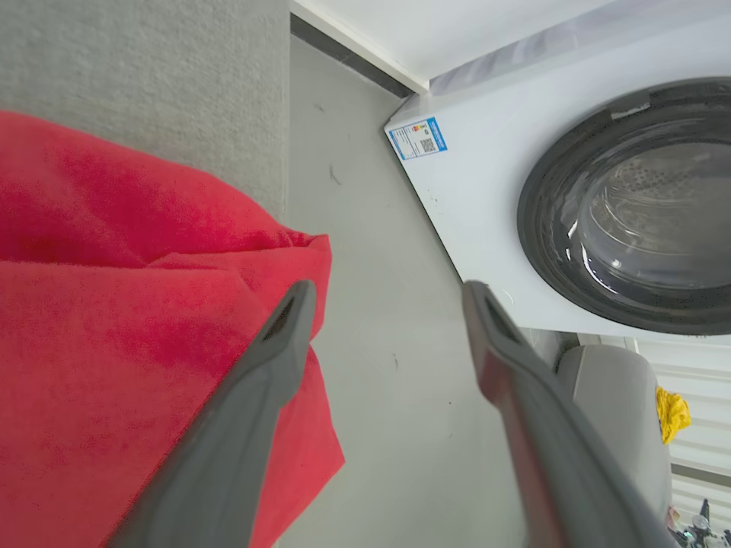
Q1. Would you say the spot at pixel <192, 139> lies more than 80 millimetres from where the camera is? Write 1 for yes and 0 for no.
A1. 1

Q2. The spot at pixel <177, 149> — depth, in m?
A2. 0.153 metres

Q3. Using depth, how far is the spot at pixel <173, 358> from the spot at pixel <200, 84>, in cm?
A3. 11.7 centimetres

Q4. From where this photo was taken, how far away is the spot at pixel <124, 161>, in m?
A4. 0.117 metres

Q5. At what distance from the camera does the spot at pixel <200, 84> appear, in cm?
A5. 16.2 centimetres

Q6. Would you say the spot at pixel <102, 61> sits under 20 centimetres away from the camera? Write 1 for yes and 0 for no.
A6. 1

